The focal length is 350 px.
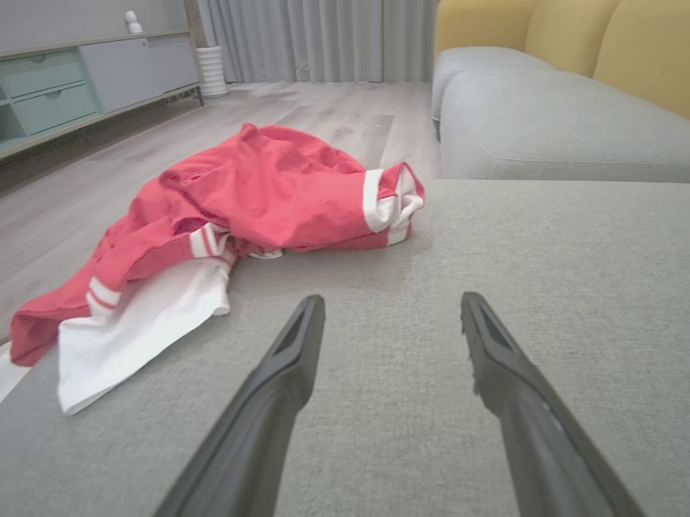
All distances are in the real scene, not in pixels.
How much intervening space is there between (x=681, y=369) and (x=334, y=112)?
8.454 ft

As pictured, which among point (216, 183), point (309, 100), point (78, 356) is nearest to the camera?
point (78, 356)

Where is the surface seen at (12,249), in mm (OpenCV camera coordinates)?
(-1063, -28, 1223)

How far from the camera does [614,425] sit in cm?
16.0

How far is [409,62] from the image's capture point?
3.447 meters

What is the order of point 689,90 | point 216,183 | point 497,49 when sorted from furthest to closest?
point 497,49
point 689,90
point 216,183

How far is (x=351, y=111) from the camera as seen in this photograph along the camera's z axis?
2.519 meters

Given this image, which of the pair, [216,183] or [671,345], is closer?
[671,345]

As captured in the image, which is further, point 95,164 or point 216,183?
point 95,164

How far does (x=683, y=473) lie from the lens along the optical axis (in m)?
0.138

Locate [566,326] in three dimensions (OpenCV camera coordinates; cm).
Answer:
(14.4, 4.4, 21.1)

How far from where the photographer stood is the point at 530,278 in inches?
9.93

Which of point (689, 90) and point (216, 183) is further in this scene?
point (689, 90)

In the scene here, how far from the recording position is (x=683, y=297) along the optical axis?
8.44 inches

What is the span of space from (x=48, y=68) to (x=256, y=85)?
7.304 ft

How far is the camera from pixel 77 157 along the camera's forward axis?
6.489ft

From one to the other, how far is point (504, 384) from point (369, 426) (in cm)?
13.0

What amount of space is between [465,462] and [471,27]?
299.3 cm

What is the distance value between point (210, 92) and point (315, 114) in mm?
1209

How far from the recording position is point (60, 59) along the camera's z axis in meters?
1.776

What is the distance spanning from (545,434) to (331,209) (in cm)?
22.6

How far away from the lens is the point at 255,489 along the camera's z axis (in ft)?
0.200

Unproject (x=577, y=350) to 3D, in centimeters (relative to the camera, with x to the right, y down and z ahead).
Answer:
(14.2, 5.7, 19.6)
